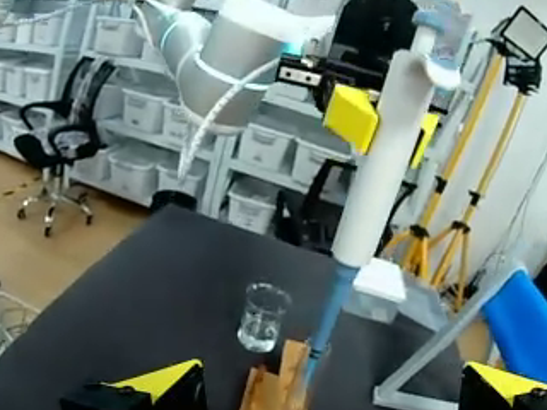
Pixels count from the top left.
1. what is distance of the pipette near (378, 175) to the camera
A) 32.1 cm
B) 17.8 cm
B
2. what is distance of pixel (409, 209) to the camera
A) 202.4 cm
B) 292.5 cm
A
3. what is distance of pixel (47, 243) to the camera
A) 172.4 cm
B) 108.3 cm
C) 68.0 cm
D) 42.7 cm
A
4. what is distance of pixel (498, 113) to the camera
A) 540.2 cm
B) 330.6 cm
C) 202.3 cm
C
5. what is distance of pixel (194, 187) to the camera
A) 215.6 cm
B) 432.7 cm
A
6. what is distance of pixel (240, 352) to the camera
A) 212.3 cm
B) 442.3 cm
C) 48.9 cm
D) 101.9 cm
C
